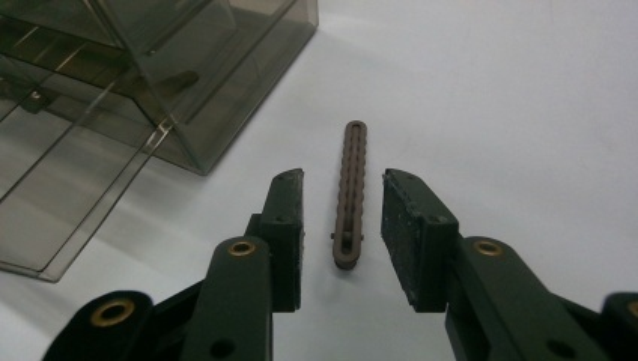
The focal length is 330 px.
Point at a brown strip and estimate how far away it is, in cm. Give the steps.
Pixel: (349, 194)
Edge pixels: (339, 194), (363, 196)
Span in pixels = √((363 - 339)² + (196 - 194)²) = 24 px
True span ≈ 1.0 cm
Distance = focal length × true span / span in pixels = 330 × 1.0 / 24 = 13.8 cm
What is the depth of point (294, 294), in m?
0.076
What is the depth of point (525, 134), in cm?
16.5
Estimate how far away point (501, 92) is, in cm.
18.1
